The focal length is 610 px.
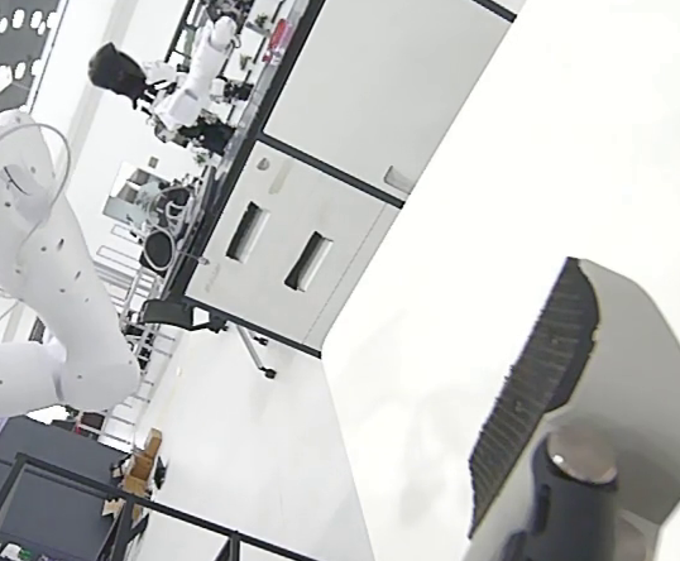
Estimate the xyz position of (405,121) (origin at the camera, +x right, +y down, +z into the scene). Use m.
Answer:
(0.108, -0.281, 1.094)

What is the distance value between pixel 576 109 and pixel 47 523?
13.862ft

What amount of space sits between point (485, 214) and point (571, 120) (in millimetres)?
125

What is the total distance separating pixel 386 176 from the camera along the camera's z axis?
1122 mm

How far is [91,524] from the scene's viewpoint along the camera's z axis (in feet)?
12.426

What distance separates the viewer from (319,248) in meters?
1.172

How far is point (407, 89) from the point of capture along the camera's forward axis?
1.075m

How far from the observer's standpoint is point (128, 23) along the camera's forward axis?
5.773 meters

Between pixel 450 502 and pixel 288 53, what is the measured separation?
0.771 meters

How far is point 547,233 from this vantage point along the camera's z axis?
55.6 cm

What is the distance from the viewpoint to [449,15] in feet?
3.437

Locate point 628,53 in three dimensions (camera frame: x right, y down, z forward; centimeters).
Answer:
(25.1, -19.9, 55.3)

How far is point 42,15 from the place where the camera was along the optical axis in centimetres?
556.7

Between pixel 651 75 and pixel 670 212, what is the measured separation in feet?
0.480

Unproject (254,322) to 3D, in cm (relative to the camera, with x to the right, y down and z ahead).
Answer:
(-18.0, 8.5, 122.0)

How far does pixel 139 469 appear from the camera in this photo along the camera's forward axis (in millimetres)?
4060
